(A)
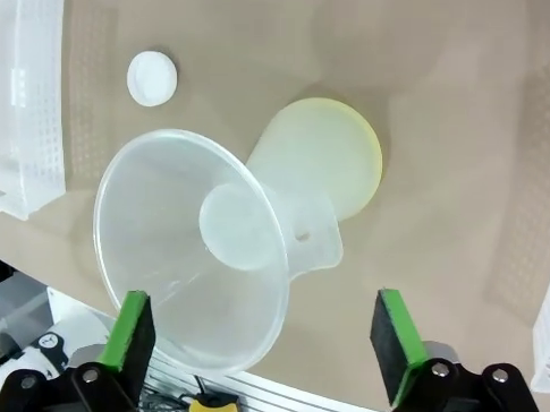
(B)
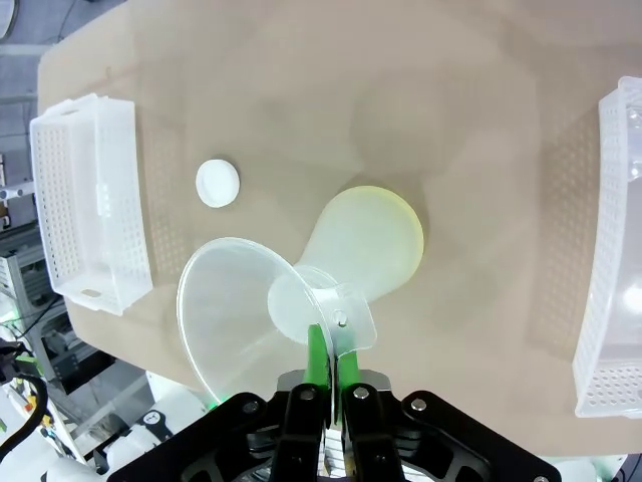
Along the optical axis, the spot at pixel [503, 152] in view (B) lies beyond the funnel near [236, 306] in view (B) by 10 centimeters.
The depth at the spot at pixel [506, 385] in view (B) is 34 centimeters.
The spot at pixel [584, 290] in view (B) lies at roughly 29 centimeters from the camera.
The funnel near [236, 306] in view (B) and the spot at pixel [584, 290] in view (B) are 31 centimeters apart.
